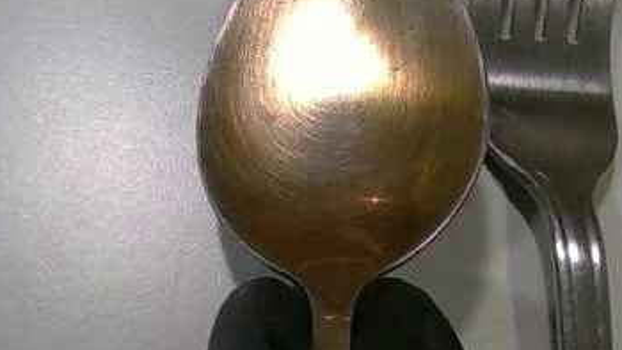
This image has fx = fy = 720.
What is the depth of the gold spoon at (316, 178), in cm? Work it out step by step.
Actual span ≈ 3.9 cm
Edges: (198, 130), (441, 230)
Span in pixels = √((441 − 198)² + (230 − 130)²) = 263 px
Distance = focal length × actual span ÷ span in pixels = 720 × 3.9 ÷ 263 = 10.7 cm
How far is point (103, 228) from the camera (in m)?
0.115
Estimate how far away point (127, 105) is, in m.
0.122
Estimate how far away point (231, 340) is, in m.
0.085
